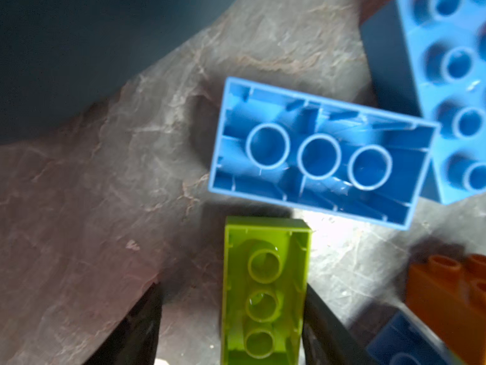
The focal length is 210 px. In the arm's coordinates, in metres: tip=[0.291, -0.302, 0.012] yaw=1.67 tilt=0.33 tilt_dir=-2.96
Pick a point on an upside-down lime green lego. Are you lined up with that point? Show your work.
Upside-down lime green lego: at (264, 291)
Where the gripper would land: (227, 297)
Offset right in the picture: about 0.015 m
Offset up in the picture: about 0.011 m
Picture right, in the arm's axes = (cos(yaw), sin(yaw)) = (cos(1.67), sin(1.67)) = (-0.099, 0.995)
Picture up, in the arm's axes = (-sin(yaw), cos(yaw)) = (-0.995, -0.099)
Move = offset right * picture right + offset up * picture up = 0.015 * (-0.099, 0.995) + 0.011 * (-0.995, -0.099) = (-0.012, 0.014) m
Target = tip + move = (0.291, -0.302) + (-0.012, 0.014) = (0.279, -0.288) m
Length of the move = sqrt((-0.012)^2 + 0.014^2) = 0.018 m
Lined up (within 0.02 m)? 0.018 < 0.02, so yes
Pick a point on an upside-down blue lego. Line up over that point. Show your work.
Upside-down blue lego: at (318, 156)
Where the gripper would land: (227, 297)
Offset right in the picture: about 0.031 m
Offset up in the picture: about 0.058 m
Picture right, in the arm's axes = (cos(yaw), sin(yaw)) = (cos(1.67), sin(1.67)) = (-0.099, 0.995)
Picture up, in the arm's axes = (-sin(yaw), cos(yaw)) = (-0.995, -0.099)
Move = offset right * picture right + offset up * picture up = 0.031 * (-0.099, 0.995) + 0.058 * (-0.995, -0.099) = (-0.061, 0.025) m
Target = tip + move = (0.291, -0.302) + (-0.061, 0.025) = (0.230, -0.277) m
Length of the move = sqrt((-0.061)^2 + 0.025^2) = 0.066 m
Lined up before the move (within 0.02 m)? 0.066 >= 0.02, so no
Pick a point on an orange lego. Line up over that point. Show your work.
Orange lego: at (466, 301)
Where the gripper would land: (227, 297)
Offset right in the picture: about 0.083 m
Offset up in the picture: about 0.012 m
Picture right, in the arm's axes = (cos(yaw), sin(yaw)) = (cos(1.67), sin(1.67)) = (-0.099, 0.995)
Picture up, in the arm's axes = (-sin(yaw), cos(yaw)) = (-0.995, -0.099)
Move = offset right * picture right + offset up * picture up = 0.083 * (-0.099, 0.995) + 0.012 * (-0.995, -0.099) = (-0.020, 0.081) m
Target = tip + move = (0.291, -0.302) + (-0.020, 0.081) = (0.271, -0.221) m
Length of the move = sqrt((-0.020)^2 + 0.081^2) = 0.083 m
Lined up before the move (within 0.02 m)? 0.083 >= 0.02, so no
